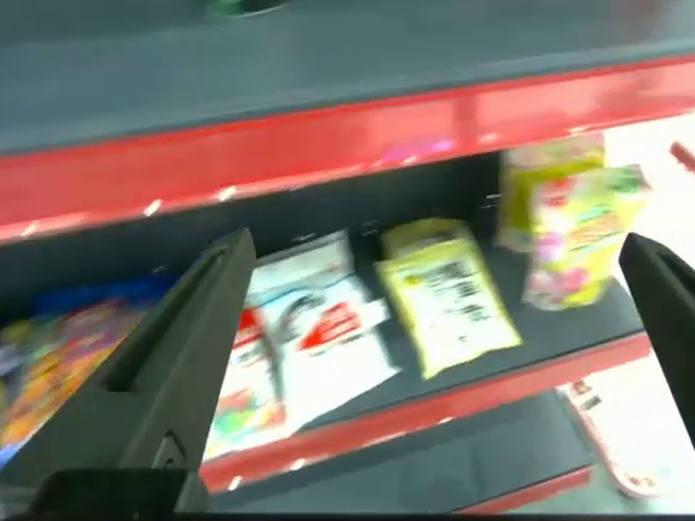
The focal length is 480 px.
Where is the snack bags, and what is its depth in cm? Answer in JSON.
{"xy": [448, 297], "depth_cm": 64.4}
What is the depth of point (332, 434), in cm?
55.8
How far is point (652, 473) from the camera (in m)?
0.91
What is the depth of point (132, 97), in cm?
26.0
